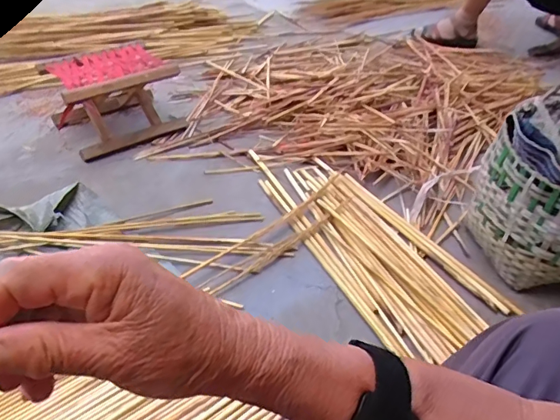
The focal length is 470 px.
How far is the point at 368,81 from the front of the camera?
1.373 m

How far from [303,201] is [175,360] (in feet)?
2.835

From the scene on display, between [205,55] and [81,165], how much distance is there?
76.0 centimetres

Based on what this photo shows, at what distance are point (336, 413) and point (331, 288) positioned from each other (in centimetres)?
64.2

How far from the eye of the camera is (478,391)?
25.6cm

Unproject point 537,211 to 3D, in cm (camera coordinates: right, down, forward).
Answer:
(41.6, 0.2, 76.7)

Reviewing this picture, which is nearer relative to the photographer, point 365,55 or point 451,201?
point 451,201

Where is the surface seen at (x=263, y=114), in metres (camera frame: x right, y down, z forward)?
(-0.045, -0.259, 1.284)

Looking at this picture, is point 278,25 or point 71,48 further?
point 278,25

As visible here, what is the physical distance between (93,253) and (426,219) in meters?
0.913

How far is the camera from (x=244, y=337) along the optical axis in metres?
0.215

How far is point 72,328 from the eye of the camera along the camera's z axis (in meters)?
0.189

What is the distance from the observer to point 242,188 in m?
1.081

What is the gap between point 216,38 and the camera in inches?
69.79

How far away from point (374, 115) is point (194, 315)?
1.094m

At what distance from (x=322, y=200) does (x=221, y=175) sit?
24.7 centimetres

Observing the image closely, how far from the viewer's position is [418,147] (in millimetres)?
1143

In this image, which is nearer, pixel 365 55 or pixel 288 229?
pixel 288 229

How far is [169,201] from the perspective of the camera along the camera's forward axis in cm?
107.1

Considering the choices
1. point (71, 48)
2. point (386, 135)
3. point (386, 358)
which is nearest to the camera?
point (386, 358)

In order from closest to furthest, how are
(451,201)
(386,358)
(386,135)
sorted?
1. (386,358)
2. (451,201)
3. (386,135)

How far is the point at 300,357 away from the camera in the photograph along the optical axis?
22.6 cm

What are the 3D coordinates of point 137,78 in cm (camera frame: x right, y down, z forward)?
(-34.0, -31.4, 113.1)
